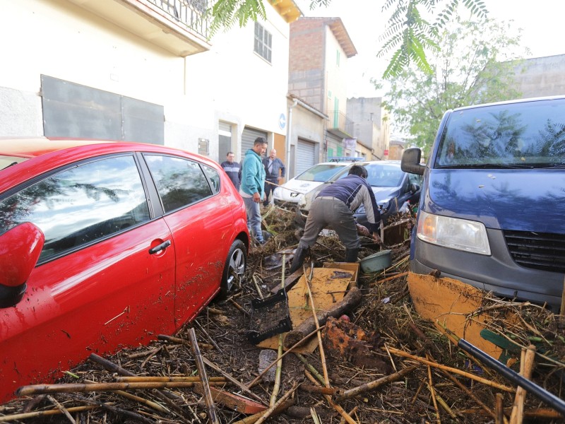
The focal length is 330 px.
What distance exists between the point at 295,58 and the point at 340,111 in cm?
472

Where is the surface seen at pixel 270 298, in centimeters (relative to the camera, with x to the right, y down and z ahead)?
(-12, 81, 312)

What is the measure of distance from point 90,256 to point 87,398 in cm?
73

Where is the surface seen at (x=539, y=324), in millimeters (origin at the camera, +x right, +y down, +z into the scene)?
(1510, 663, 1952)

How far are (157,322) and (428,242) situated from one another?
2.15m

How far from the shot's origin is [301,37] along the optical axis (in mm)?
20875

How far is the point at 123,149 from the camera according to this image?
2.44 meters

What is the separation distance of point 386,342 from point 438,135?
2208mm

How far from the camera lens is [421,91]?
15430 millimetres

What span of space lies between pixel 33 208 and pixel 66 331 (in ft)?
2.16

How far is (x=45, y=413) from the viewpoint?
1.40 metres

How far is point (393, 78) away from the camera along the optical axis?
7.54 ft

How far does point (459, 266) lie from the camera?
2.46 m

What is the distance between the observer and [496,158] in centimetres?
300

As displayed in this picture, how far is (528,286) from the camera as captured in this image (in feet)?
7.20

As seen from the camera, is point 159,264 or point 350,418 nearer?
point 350,418

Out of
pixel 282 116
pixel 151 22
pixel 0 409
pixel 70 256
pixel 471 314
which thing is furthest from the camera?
pixel 282 116

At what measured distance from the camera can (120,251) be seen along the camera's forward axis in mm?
2047

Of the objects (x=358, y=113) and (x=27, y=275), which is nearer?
(x=27, y=275)

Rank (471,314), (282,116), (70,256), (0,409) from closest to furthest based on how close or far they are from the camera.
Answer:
(0,409)
(70,256)
(471,314)
(282,116)

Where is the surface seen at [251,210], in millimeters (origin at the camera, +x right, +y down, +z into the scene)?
(-583, -20, 6156)

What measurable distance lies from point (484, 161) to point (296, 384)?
2516 millimetres

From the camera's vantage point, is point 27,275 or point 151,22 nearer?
point 27,275
